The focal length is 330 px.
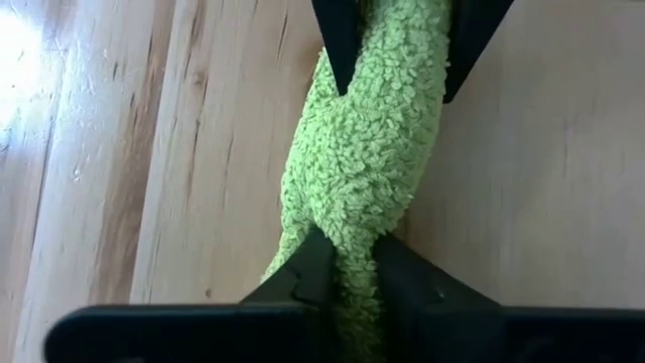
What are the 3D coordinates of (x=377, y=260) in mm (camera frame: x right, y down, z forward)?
(14, 20, 85)

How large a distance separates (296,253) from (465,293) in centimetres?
3.8

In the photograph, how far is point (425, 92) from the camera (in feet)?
0.28

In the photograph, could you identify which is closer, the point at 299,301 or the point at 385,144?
the point at 299,301

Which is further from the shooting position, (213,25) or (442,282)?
(213,25)

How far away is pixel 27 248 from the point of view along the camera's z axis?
0.13 m

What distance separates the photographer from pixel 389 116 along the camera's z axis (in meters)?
0.08

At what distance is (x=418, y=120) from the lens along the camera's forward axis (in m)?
0.08

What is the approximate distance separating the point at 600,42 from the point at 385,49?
0.237 feet

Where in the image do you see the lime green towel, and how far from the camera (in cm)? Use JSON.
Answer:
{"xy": [368, 160], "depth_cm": 8.5}

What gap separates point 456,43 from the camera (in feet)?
0.28

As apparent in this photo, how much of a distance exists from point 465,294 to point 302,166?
0.171 feet

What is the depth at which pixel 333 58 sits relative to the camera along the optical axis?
0.09 meters

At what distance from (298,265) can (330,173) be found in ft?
0.09

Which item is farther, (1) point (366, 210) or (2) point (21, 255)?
(2) point (21, 255)

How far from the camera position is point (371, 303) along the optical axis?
0.278 ft

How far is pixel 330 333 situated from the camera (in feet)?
0.27

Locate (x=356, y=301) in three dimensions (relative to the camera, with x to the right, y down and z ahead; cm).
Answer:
(0.8, 3.0, 8.5)
